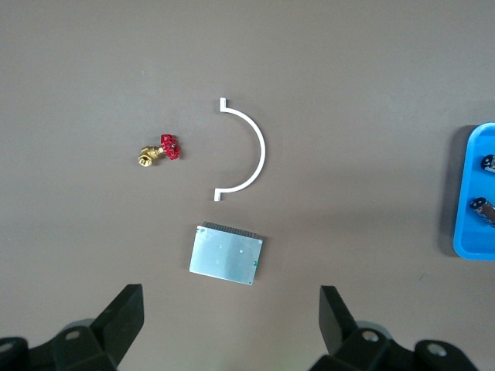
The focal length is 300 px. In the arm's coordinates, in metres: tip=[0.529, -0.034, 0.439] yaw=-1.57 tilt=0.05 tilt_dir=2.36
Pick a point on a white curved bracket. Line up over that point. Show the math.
White curved bracket: pixel (219, 191)
Going straight down, the gripper lands at: (253, 191)
Error right in the picture ≈ -0.066 m
Error up in the picture ≈ 0.005 m
Picture right, in the arm's axes = (cos(yaw), sin(yaw)) = (cos(-1.57), sin(-1.57)) = (0.001, -1.000)
Picture up, in the arm's axes = (-sin(yaw), cos(yaw)) = (1.000, 0.001)
Move = error right × picture right + error up × picture up = -0.066 × (0.001, -1.000) + 0.005 × (1.000, 0.001) = (0.005, 0.066) m
Target = tip + move = (0.529, -0.034) + (0.005, 0.066) = (0.534, 0.032) m
Distance to move = √(0.005² + 0.066²) = 0.066 m
Lined up before moving (within 0.02 m)? 0.066 ≥ 0.02, so no
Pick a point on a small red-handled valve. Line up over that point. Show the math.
Small red-handled valve: pixel (171, 150)
Going straight down, the gripper lands at: (253, 191)
Error right in the picture ≈ -0.151 m
Error up in the picture ≈ 0.086 m
Picture right, in the arm's axes = (cos(yaw), sin(yaw)) = (cos(-1.57), sin(-1.57)) = (0.001, -1.000)
Picture up, in the arm's axes = (-sin(yaw), cos(yaw)) = (1.000, 0.001)
Move = error right × picture right + error up × picture up = -0.151 × (0.001, -1.000) + 0.086 × (1.000, 0.001) = (0.086, 0.151) m
Target = tip + move = (0.529, -0.034) + (0.086, 0.151) = (0.615, 0.117) m
Distance to move = √(0.086² + 0.151²) = 0.174 m
Lined up before moving (within 0.02 m)? 0.174 ≥ 0.02, so no
